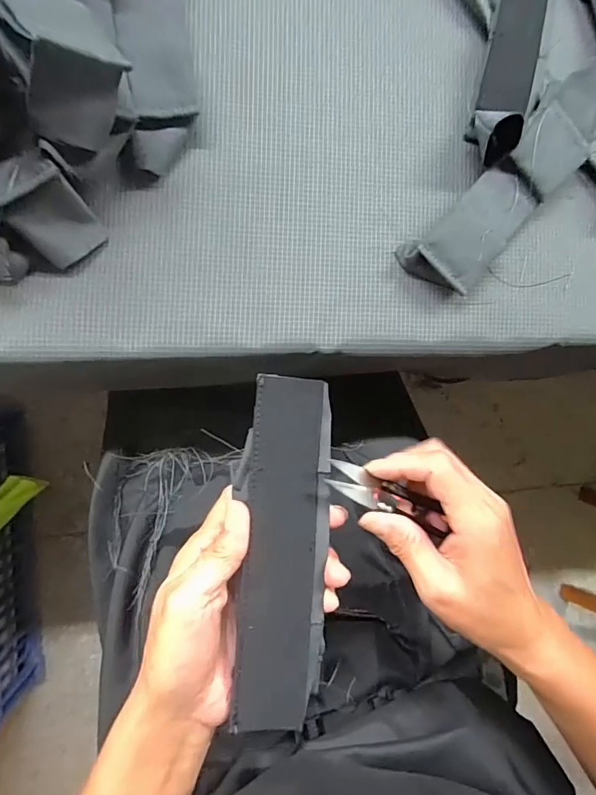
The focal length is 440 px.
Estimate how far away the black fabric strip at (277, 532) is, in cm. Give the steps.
Endpoints: (284, 377), (277, 731)
Physical span ≈ 19.0 cm
Span in pixels = √((284 − 277)² + (731 − 377)²) = 354 px
Depth = focal length × physical span / span in pixels = 440 × 19.0 / 354 = 23.6 cm
